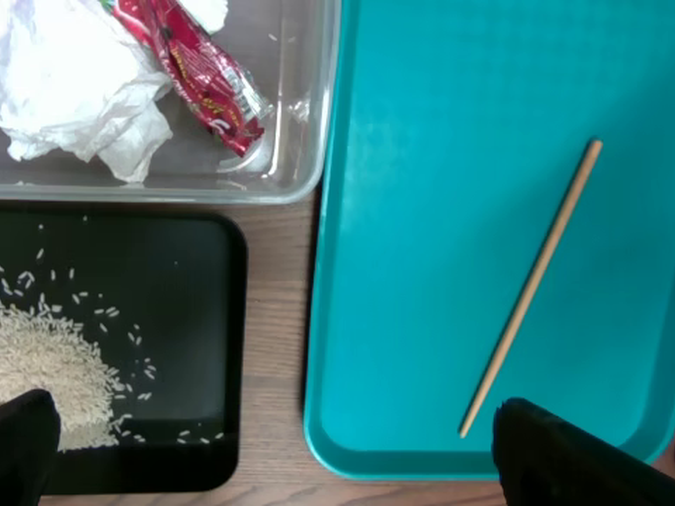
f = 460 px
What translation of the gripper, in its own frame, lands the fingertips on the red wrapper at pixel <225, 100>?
1.2 inches left, 1.4 inches up and 8.2 inches forward

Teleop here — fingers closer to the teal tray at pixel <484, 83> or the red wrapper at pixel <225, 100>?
The red wrapper

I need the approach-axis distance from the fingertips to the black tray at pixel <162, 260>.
About 8.2 inches

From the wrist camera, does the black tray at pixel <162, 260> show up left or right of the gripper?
Left

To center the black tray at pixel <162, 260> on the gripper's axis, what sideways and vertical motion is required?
3.1 inches left and 2.7 inches down

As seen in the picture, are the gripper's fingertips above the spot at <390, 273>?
No

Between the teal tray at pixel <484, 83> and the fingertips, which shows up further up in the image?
The teal tray at pixel <484, 83>

